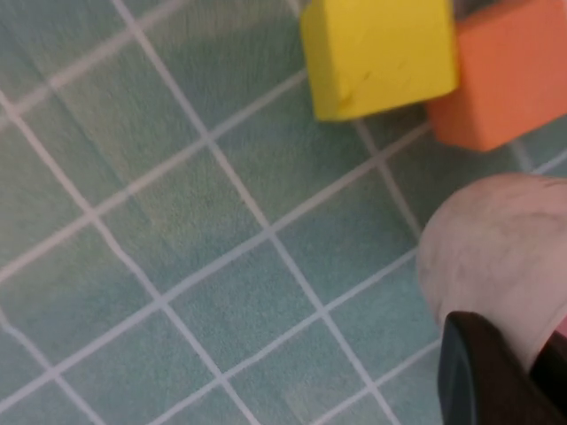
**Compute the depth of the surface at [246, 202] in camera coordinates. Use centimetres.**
About 19.5cm

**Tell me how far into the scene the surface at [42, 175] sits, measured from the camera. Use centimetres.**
About 18.2cm

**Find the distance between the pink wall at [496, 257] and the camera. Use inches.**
About 5.3in

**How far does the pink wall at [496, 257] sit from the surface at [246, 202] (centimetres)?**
About 9.1cm

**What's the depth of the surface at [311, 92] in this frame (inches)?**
About 7.4in

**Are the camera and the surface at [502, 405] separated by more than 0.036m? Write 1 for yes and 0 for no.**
1

